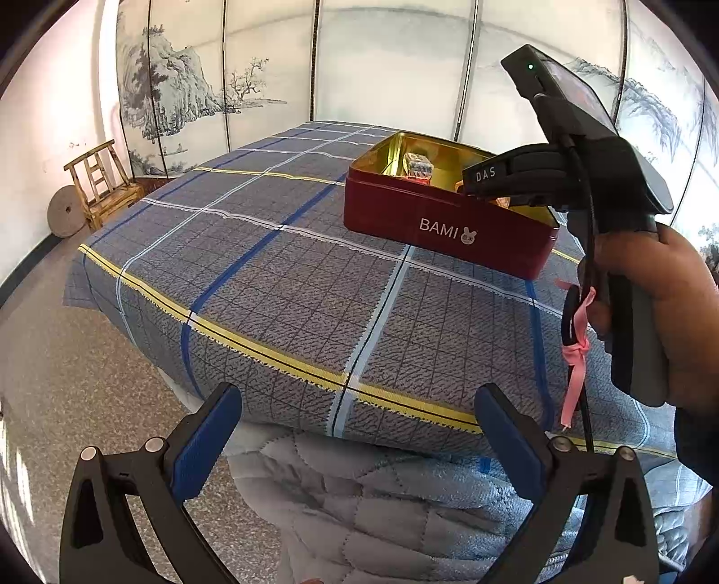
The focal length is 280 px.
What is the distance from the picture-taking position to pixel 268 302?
159 mm

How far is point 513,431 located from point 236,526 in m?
0.753

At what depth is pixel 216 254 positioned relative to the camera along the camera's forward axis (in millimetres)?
188

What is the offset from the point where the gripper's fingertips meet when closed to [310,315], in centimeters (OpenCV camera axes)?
(-2.7, -2.9, 2.5)

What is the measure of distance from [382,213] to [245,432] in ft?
0.652

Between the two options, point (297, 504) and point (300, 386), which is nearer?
point (300, 386)

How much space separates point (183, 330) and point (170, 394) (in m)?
0.796

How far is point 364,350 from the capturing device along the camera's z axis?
13.9cm

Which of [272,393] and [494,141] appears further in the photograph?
[494,141]

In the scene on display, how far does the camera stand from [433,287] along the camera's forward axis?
0.180 m

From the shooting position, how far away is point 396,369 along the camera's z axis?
13.1cm

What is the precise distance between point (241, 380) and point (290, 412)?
33 millimetres

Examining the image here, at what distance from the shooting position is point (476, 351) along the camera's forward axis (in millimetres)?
145

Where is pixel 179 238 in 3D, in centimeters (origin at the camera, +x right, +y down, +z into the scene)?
(-15.7, -5.9, 20.2)

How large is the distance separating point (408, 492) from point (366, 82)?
0.978 meters

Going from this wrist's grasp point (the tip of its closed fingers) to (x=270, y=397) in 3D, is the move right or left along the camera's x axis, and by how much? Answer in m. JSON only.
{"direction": "left", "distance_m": 0.046}

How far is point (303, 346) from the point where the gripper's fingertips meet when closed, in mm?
32

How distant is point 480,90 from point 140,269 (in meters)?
0.909

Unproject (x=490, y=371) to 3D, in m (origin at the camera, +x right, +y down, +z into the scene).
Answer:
(0.072, 0.036, 0.135)

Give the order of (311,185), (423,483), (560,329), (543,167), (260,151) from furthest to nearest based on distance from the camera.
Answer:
(260,151), (311,185), (560,329), (423,483), (543,167)

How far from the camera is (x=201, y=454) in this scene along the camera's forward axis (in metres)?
0.067

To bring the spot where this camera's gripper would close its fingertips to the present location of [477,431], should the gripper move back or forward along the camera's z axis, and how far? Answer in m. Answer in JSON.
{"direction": "back", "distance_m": 0.018}

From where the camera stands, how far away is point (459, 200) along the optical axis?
6.93 inches

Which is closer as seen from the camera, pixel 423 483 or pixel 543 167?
pixel 543 167

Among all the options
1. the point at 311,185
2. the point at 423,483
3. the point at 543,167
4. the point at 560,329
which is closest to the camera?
the point at 543,167

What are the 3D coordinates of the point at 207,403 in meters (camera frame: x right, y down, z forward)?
(-0.053, 0.034, 0.082)

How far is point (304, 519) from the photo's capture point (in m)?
0.149
